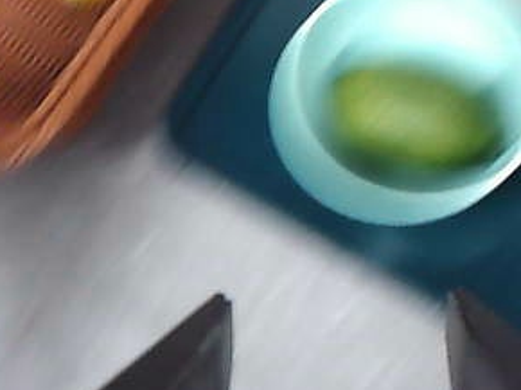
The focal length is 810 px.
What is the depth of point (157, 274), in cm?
41.2
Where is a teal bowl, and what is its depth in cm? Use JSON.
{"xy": [455, 18], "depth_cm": 38.9}
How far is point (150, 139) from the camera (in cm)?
43.9
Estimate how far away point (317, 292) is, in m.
0.395
